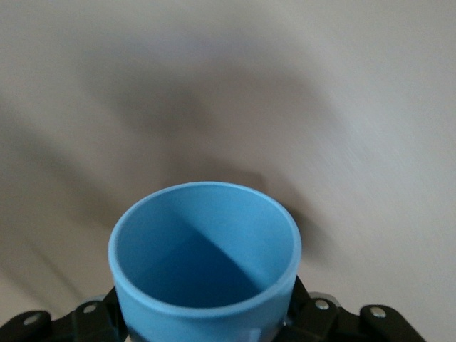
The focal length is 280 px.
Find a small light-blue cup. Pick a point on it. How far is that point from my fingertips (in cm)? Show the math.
Where the fingertips would meet: pixel (211, 272), depth ≈ 16.4 cm
Small light-blue cup: pixel (204, 253), depth ≈ 14.5 cm
Ahead = object depth − fingertip depth = 14.5 − 16.4 = -1.9 cm
Right of the fingertips ≈ -0.2 cm
Down from the fingertips ≈ -1.7 cm
Total distance = √(ahead² + right² + down²) = √((-1.9)² + (-0.2)² + (-1.7)²) = 2.6 cm
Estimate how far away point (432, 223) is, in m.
0.150
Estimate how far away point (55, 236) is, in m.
0.191
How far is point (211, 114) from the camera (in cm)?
15.4
